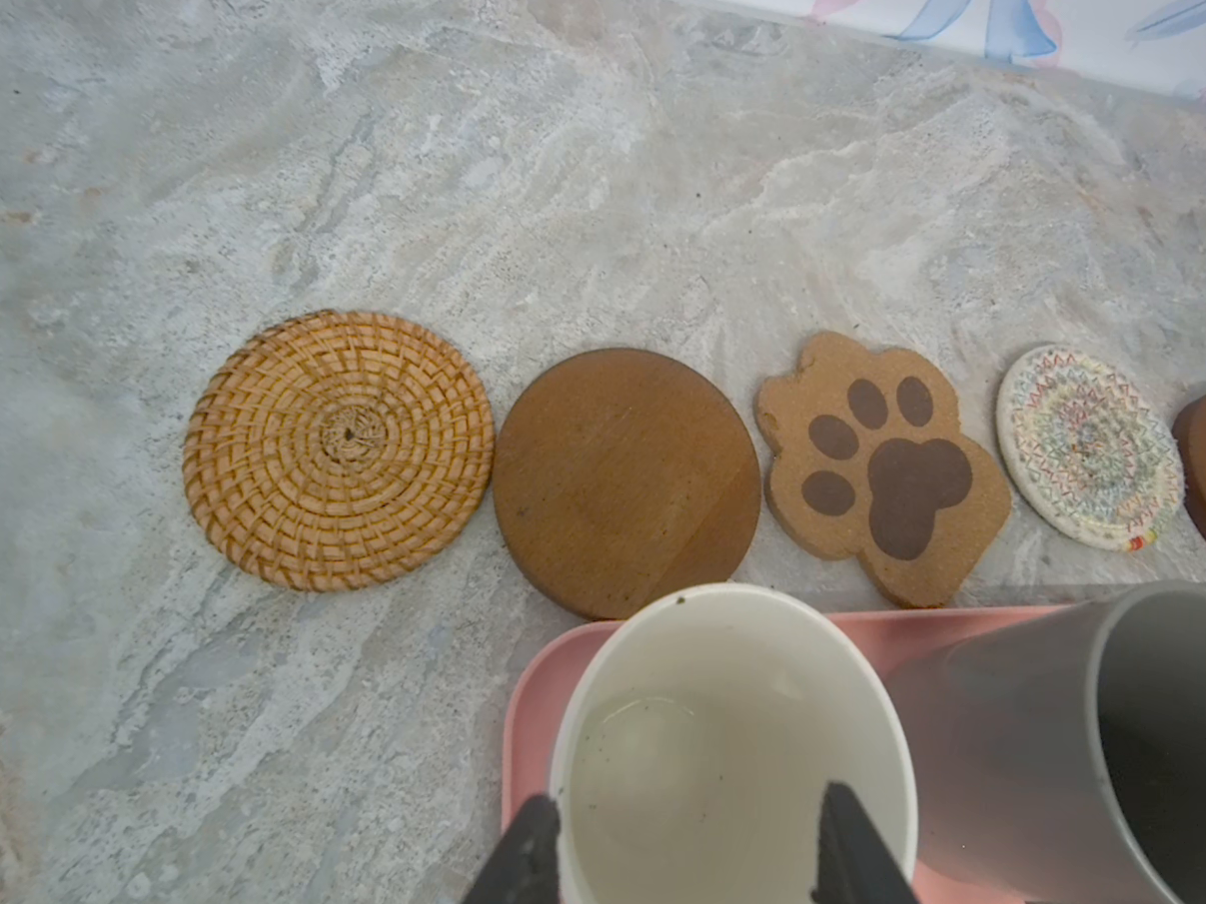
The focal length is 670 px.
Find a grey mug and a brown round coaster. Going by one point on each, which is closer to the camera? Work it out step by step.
Grey mug: at (1136, 770), depth ~ 22.3 cm
Brown round coaster: at (337, 462), depth ~ 25.1 cm
Comparison: 22.3 < 25.1
Closer to the camera: grey mug
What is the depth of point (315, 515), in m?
0.243
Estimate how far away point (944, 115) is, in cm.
42.5
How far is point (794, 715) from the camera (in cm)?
19.0
